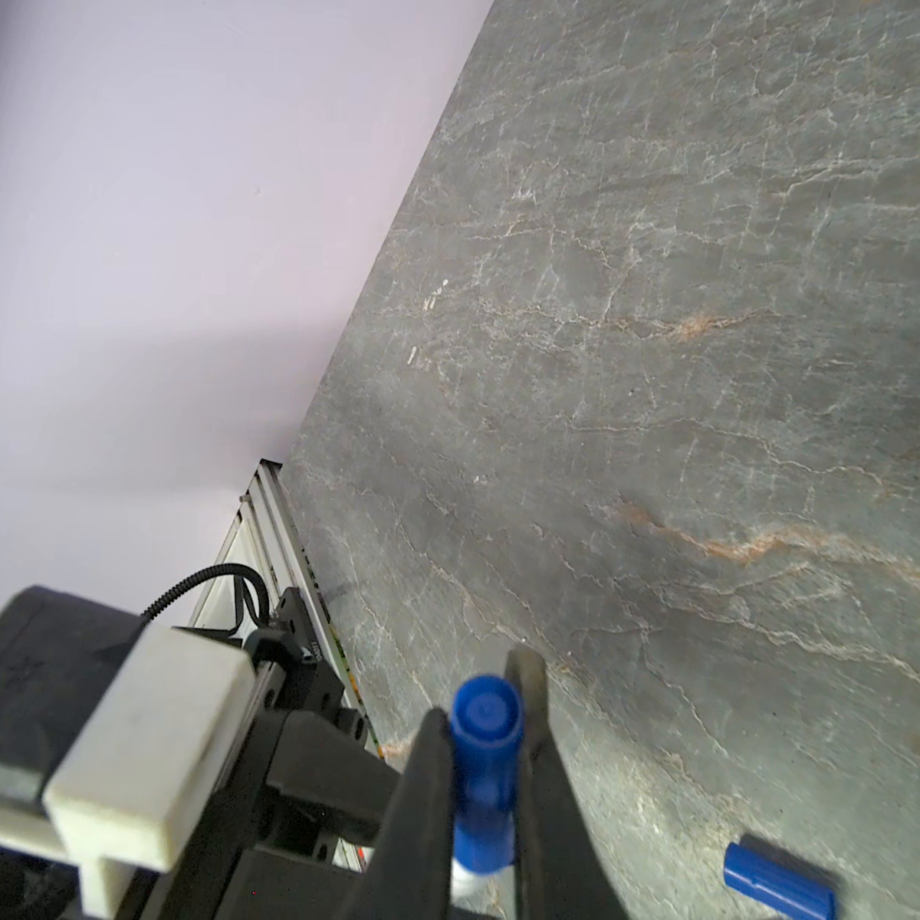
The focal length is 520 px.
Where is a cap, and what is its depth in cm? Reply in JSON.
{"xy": [483, 788], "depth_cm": 8.2}
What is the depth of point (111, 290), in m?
0.525
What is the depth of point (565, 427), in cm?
32.6
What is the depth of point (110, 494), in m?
0.618
